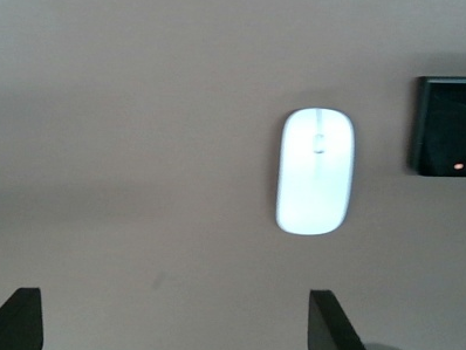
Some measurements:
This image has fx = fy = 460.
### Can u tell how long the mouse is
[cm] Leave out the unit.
10.9

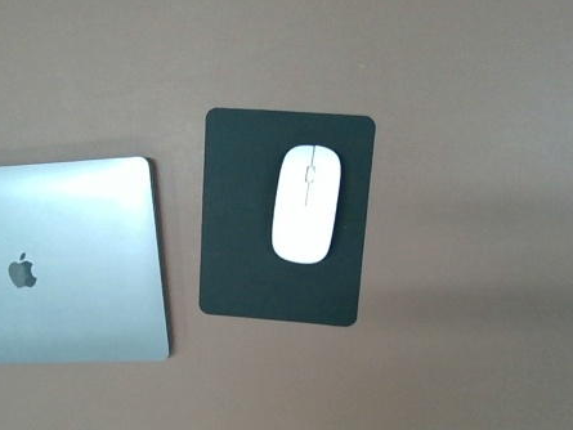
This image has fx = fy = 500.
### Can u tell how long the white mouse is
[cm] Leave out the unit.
11.4

